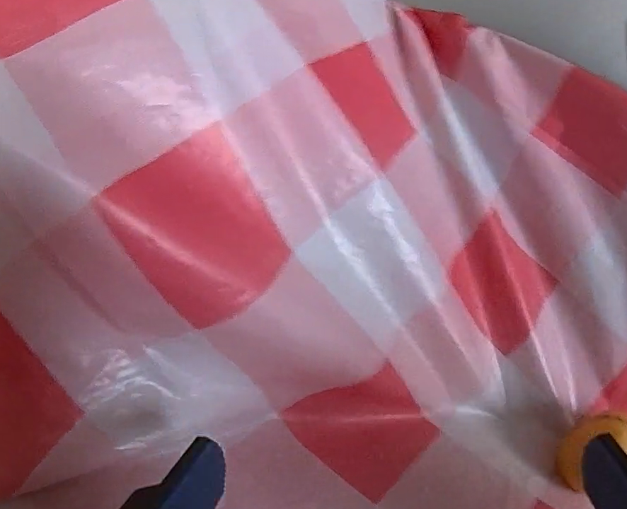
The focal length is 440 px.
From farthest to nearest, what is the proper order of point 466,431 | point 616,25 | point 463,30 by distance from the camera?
point 616,25 > point 463,30 > point 466,431

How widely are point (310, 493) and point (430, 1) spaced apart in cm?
91.3

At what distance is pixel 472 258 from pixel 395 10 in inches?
5.92

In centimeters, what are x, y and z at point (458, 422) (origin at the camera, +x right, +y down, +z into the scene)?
(6.8, 8.1, 19.0)

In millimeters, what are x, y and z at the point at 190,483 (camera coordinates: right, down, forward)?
(-31, 51, 90)

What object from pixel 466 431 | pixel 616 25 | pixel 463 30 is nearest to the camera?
pixel 466 431

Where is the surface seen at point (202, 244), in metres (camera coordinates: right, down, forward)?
(-0.036, -0.004, 0.138)

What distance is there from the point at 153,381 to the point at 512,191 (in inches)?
7.27

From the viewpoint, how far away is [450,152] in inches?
8.33

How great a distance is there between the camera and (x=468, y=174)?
0.687 ft

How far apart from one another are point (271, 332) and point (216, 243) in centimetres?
3.8

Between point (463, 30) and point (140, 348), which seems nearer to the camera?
point (140, 348)

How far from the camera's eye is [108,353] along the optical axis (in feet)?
0.43

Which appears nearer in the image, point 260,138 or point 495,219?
point 260,138

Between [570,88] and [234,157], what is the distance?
0.534 ft

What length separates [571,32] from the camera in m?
0.62

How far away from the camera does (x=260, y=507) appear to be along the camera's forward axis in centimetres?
14.0

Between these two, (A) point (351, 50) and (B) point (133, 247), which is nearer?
(B) point (133, 247)

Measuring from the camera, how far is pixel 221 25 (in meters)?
0.14

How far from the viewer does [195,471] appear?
0.09 m

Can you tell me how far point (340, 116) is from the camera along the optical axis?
0.580ft

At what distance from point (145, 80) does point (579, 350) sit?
22.9 cm

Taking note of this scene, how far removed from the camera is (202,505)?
3.66 inches
